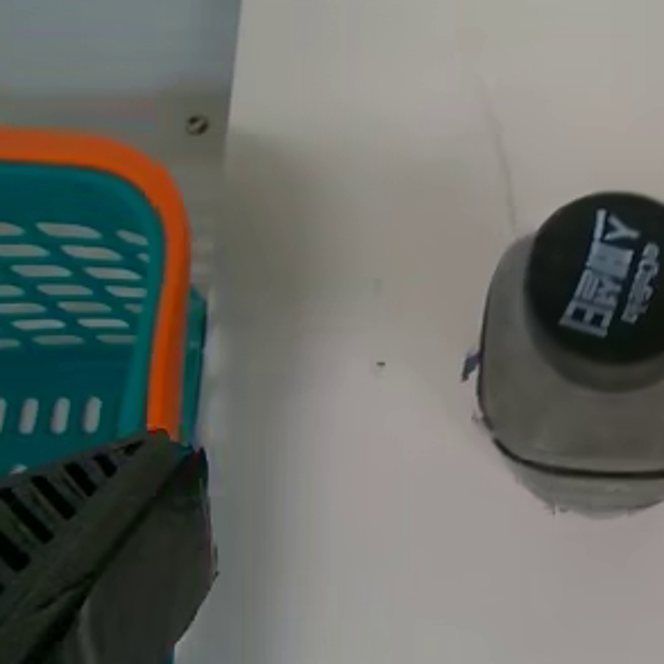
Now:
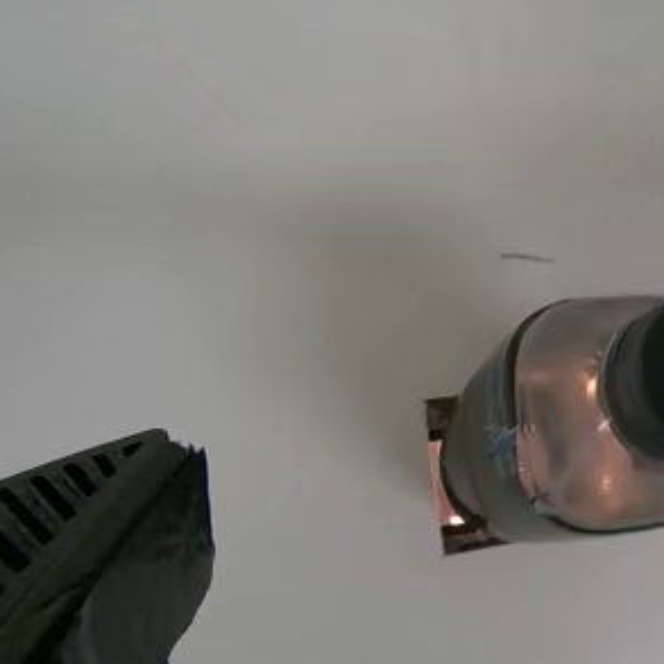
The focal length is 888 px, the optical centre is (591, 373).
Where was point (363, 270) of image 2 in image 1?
out of view
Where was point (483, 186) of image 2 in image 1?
out of view
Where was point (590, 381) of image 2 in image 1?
moved
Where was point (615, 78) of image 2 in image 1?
out of view
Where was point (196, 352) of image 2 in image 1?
out of view
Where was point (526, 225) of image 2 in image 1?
out of view
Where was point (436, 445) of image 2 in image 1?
out of view
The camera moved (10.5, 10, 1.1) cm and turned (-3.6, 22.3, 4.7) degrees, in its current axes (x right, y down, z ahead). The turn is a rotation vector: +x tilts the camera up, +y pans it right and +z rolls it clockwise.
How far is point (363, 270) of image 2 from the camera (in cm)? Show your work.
In image 1: out of view, so can't triangulate
Estimated depth ≈ 34.8 cm
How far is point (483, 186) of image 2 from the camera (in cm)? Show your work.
In image 1: out of view, so can't triangulate
Estimated depth ≈ 37.4 cm
